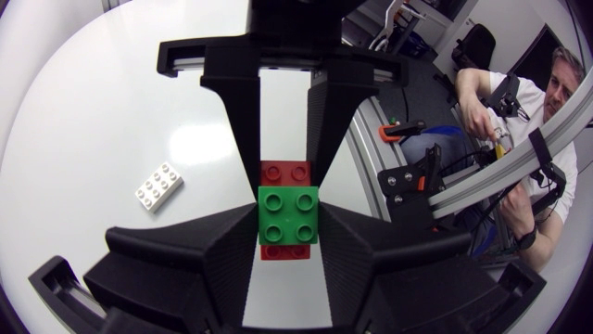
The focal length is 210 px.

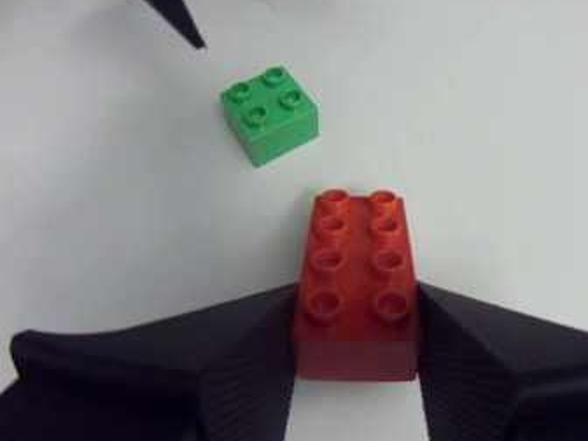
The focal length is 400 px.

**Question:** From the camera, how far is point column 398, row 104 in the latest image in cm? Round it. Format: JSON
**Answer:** {"answer_cm": 18}

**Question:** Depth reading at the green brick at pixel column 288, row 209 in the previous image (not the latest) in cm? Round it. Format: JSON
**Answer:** {"answer_cm": 11}

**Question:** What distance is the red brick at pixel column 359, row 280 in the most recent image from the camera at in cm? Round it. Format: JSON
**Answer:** {"answer_cm": 11}

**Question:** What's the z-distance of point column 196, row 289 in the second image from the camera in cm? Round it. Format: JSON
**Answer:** {"answer_cm": 15}

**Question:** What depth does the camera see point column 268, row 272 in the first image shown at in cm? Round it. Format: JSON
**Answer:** {"answer_cm": 23}

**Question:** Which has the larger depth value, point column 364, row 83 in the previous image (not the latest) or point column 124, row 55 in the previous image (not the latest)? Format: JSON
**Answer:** {"answer": "point column 124, row 55 in the previous image (not the latest)"}

